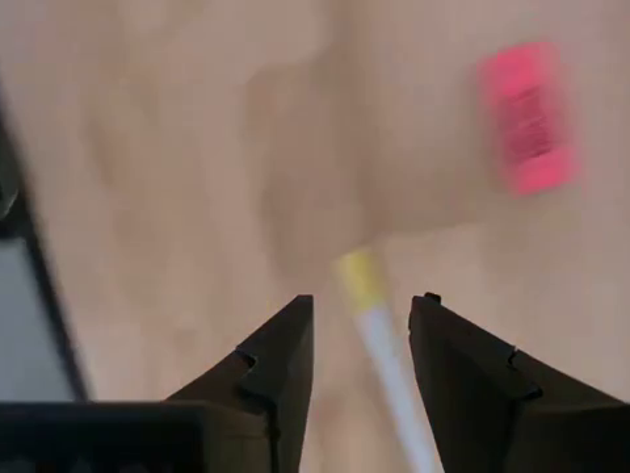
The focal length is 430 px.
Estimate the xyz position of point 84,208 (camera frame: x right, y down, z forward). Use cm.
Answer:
(-12.8, -1.6, 24.0)

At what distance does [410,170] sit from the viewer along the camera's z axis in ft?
0.555

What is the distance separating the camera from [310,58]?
0.175 meters

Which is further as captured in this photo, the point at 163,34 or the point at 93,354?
the point at 93,354

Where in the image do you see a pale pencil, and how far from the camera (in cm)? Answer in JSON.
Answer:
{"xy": [378, 344], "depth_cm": 18.9}

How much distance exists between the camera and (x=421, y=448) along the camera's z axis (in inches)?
7.47

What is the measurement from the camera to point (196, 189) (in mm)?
209

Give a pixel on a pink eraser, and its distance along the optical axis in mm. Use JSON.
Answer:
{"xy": [526, 117], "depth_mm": 147}

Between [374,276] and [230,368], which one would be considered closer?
[230,368]

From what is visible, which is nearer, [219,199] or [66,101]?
[219,199]

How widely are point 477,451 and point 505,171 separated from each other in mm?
113

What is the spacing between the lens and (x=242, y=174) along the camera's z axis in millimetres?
198

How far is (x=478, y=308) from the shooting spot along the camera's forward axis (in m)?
0.170

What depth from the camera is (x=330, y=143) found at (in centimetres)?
17.9

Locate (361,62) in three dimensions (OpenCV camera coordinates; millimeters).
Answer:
(18, -69, 168)

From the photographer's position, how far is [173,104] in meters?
0.204

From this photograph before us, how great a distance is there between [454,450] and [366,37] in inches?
5.73

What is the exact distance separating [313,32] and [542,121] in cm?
9.4

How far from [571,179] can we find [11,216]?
0.278 meters
